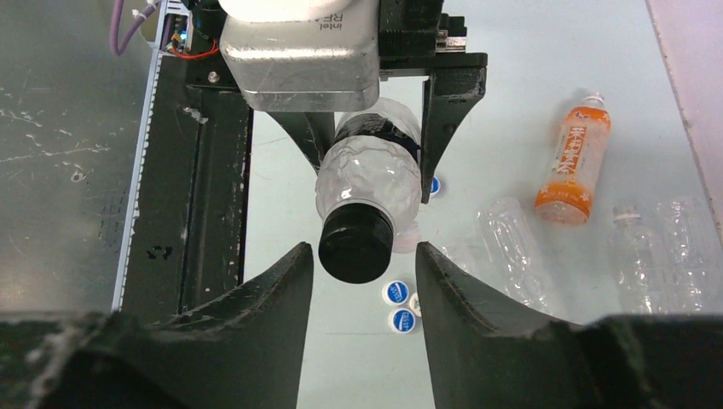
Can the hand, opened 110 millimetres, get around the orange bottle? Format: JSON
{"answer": true}

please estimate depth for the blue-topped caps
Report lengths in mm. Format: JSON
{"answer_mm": 438}

